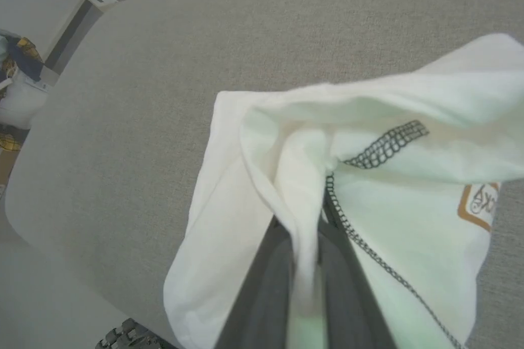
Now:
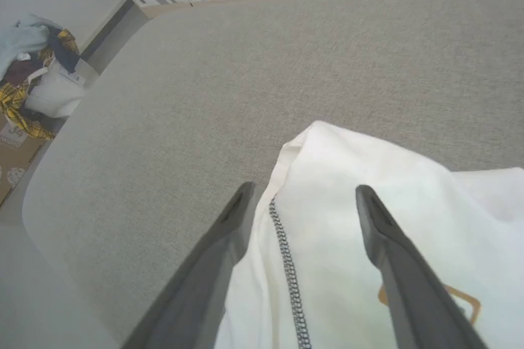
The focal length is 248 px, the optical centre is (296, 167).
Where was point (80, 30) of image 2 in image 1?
[40, 39]
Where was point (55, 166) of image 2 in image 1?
[29, 159]
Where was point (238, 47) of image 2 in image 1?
[184, 21]
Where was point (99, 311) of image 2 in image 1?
[83, 267]
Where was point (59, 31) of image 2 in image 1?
[18, 39]
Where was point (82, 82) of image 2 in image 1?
[49, 89]
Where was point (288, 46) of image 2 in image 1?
[227, 13]
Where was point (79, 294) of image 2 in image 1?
[64, 259]
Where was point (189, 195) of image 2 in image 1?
[150, 154]
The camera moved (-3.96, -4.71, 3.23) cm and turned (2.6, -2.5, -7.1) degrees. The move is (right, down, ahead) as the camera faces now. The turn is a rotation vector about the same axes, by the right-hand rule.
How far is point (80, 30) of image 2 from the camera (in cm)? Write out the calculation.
Same point in image 1: (40, 39)
Lens distortion: too large to triangulate
Estimated depth ≈ 159.1 cm
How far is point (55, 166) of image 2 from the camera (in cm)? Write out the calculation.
Same point in image 1: (29, 159)
Lens distortion: too large to triangulate
Estimated depth ≈ 37.4 cm
